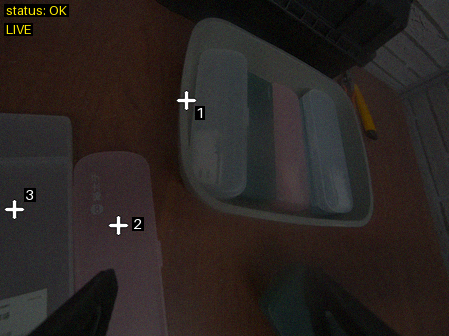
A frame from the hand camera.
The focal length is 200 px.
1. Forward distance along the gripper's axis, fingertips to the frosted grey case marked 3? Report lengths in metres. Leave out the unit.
0.071
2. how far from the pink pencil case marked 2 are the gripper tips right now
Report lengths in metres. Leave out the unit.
0.144
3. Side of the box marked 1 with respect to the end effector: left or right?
left
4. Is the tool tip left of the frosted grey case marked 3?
No.
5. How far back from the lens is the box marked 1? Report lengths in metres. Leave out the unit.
0.224
